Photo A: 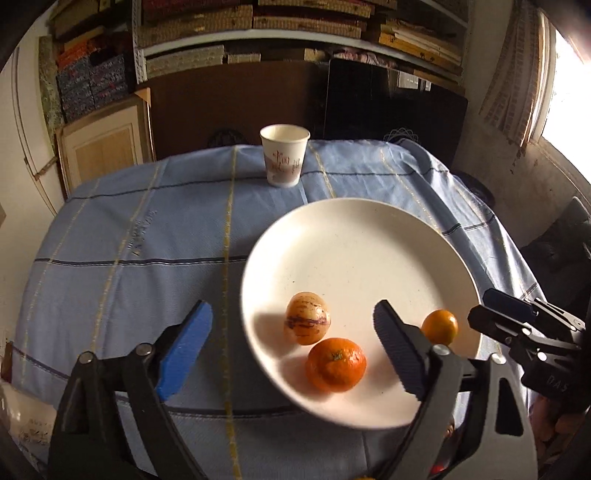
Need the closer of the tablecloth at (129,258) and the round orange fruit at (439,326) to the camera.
the round orange fruit
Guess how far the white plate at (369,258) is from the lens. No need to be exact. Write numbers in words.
twenty-six centimetres
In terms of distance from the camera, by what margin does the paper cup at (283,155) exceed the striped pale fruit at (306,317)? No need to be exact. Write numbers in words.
fourteen centimetres
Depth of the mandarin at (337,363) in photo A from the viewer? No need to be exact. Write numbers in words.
fourteen centimetres
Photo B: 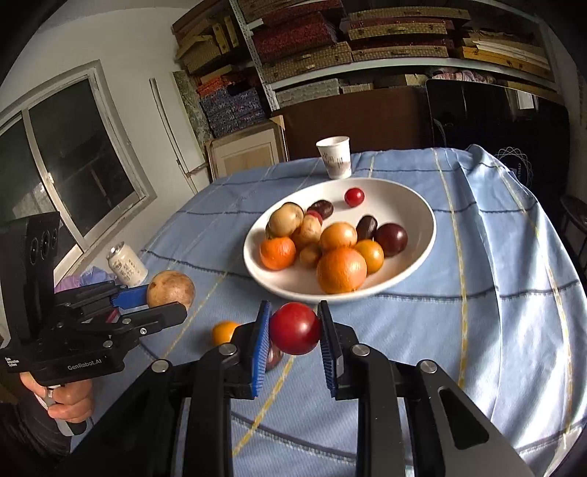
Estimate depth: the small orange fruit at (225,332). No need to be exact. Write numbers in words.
twenty centimetres
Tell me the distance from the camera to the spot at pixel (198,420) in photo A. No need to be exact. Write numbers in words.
fourteen centimetres
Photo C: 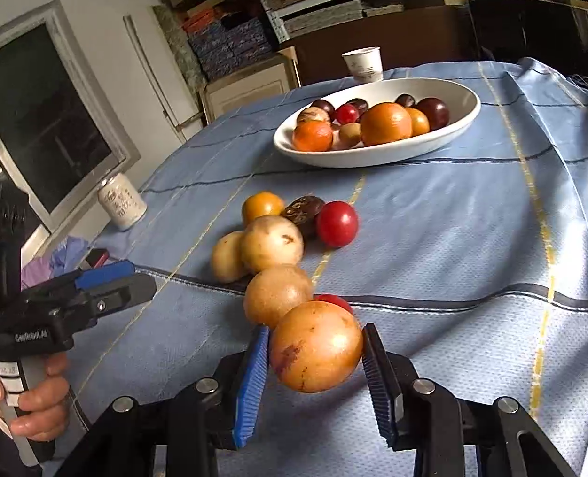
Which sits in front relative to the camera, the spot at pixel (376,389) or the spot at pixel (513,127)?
the spot at pixel (376,389)
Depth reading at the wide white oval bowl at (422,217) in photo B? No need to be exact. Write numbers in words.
twenty-six centimetres
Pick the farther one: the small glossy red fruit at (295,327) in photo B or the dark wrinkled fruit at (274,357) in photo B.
the dark wrinkled fruit
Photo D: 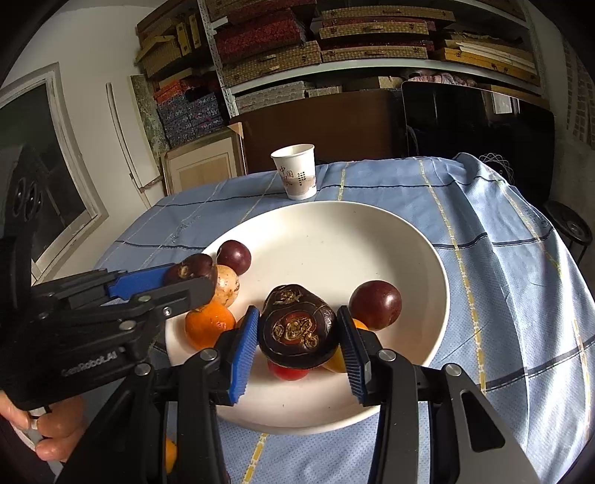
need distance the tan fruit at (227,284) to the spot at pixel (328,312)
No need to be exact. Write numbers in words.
twelve centimetres
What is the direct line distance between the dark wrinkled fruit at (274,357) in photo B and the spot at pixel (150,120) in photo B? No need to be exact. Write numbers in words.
one hundred sixty-four centimetres
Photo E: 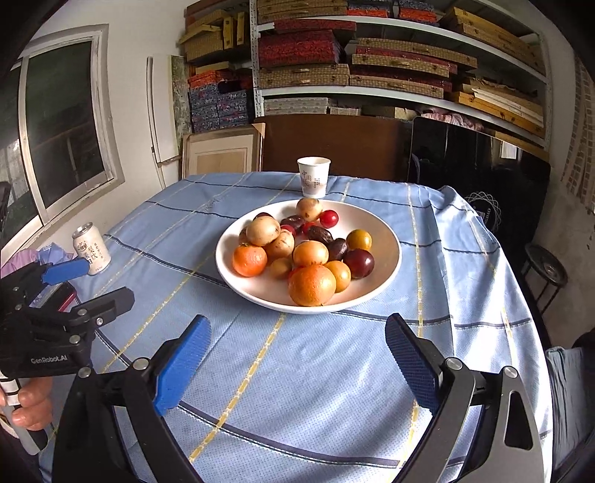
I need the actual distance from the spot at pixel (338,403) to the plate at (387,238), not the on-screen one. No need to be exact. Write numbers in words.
twenty-four centimetres
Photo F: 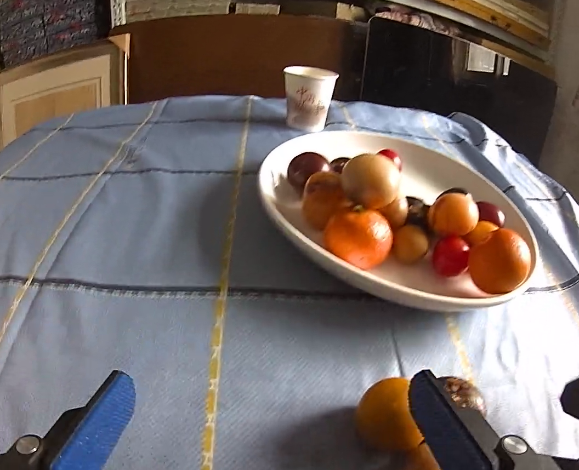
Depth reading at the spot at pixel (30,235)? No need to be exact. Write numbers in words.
twenty-four centimetres
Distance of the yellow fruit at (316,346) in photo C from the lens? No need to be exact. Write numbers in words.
ten centimetres
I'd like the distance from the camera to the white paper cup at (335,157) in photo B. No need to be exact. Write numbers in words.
forty-four centimetres
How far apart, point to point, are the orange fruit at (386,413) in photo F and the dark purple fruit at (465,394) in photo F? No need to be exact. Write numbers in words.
five centimetres
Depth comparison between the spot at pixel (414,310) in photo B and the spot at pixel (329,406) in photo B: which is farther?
the spot at pixel (414,310) in photo B
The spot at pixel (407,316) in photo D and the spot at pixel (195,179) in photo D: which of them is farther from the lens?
the spot at pixel (195,179) in photo D
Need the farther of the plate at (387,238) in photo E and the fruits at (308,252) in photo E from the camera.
the plate
